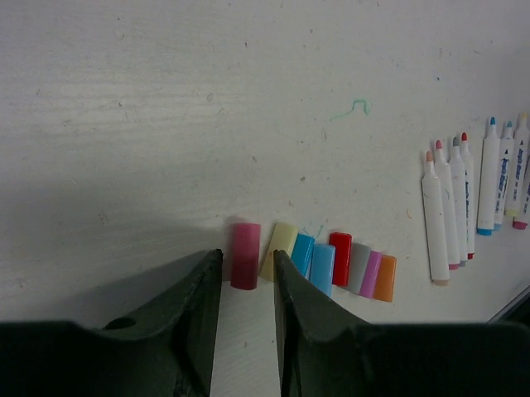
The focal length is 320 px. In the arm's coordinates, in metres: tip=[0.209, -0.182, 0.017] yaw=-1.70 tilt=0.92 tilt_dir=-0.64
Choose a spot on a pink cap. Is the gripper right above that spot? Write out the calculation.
Pink cap: pixel (245, 248)
Spot straight below the gripper: (247, 252)
Offset right in the picture: about 0.000 m
Offset up in the picture: about 0.002 m
Picture right, in the arm's axes = (cos(yaw), sin(yaw)) = (cos(-1.70), sin(-1.70)) = (-0.129, -0.992)
Picture up, in the arm's axes = (-sin(yaw), cos(yaw)) = (0.992, -0.129)
Move = offset right * picture right + offset up * picture up = 0.000 * (-0.129, -0.992) + 0.002 * (0.992, -0.129) = (0.002, 0.000) m
Target = tip + move = (0.209, -0.182) + (0.002, 0.000) = (0.211, -0.182) m
Length of the move = sqrt(0.002^2 + 0.000^2) = 0.002 m
Lined up (within 0.02 m)? 0.002 < 0.02, so yes
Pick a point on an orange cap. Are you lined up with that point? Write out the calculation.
Orange cap: pixel (383, 293)
Spot straight below the gripper: (247, 252)
Offset right in the picture: about 0.108 m
Offset up in the picture: about -0.042 m
Picture right, in the arm's axes = (cos(yaw), sin(yaw)) = (cos(-1.70), sin(-1.70)) = (-0.129, -0.992)
Picture up, in the arm's axes = (-sin(yaw), cos(yaw)) = (0.992, -0.129)
Move = offset right * picture right + offset up * picture up = 0.108 * (-0.129, -0.992) + (-0.042) * (0.992, -0.129) = (-0.056, -0.102) m
Target = tip + move = (0.209, -0.182) + (-0.056, -0.102) = (0.153, -0.284) m
Length of the move = sqrt((-0.056)^2 + (-0.102)^2) = 0.116 m
Lined up (within 0.02 m)? 0.116 >= 0.02, so no
